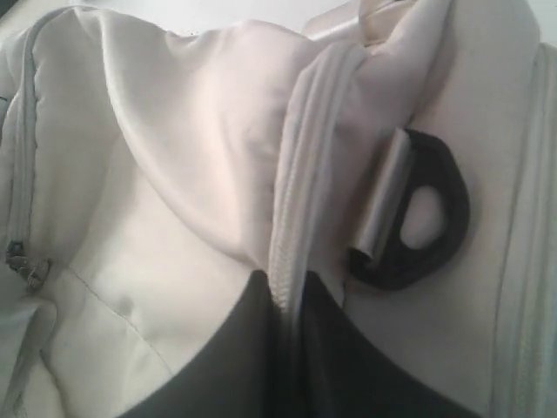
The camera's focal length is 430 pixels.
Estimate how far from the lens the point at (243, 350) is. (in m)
0.078
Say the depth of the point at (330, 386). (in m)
0.066
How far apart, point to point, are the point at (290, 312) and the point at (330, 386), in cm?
3.3
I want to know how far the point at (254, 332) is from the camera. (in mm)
85
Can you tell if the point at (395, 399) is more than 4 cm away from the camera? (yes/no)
Yes.
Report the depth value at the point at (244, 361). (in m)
0.075
